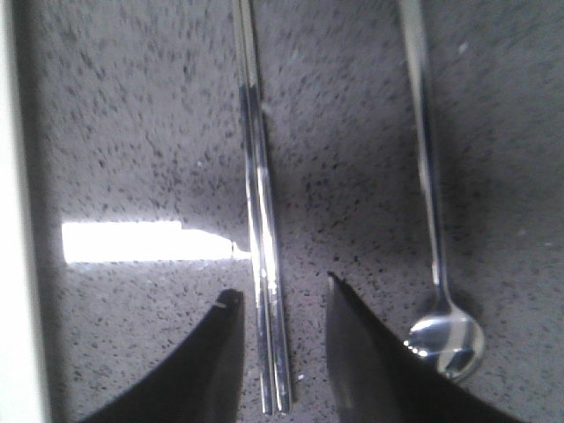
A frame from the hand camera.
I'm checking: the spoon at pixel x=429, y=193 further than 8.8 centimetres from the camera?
Yes
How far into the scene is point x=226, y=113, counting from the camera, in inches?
The estimated depth of point x=226, y=113 from the camera is 7.3 inches.
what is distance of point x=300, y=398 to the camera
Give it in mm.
In this image, the depth of point x=300, y=398 is roughly 205 millimetres.
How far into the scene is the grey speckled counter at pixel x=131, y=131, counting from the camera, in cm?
The grey speckled counter at pixel x=131, y=131 sits 18.6 centimetres from the camera.
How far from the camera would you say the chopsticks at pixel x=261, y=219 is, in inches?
Measured from the camera, the chopsticks at pixel x=261, y=219 is 7.5 inches away.
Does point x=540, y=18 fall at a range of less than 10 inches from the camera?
Yes
